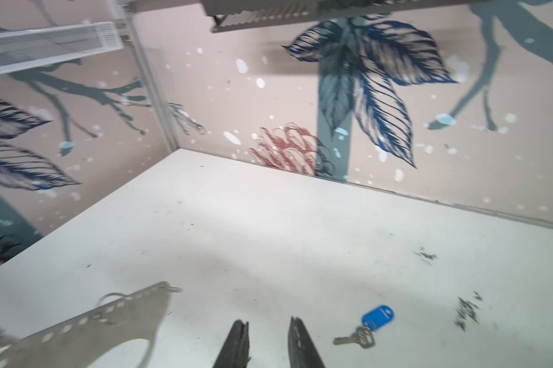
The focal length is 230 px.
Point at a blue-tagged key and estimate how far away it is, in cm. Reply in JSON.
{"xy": [376, 318], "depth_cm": 32.2}
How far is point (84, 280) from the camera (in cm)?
43.7
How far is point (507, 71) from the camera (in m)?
0.35
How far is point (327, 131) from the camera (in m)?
0.56
